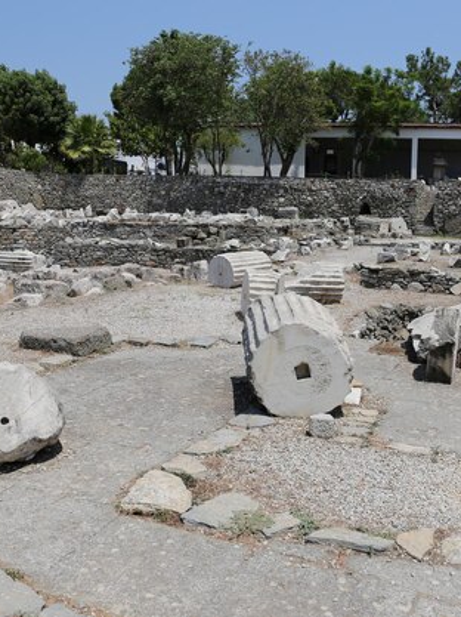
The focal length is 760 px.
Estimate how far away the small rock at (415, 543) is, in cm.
473.4
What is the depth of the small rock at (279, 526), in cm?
489.1
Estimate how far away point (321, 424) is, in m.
6.70
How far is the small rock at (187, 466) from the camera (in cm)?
589.5
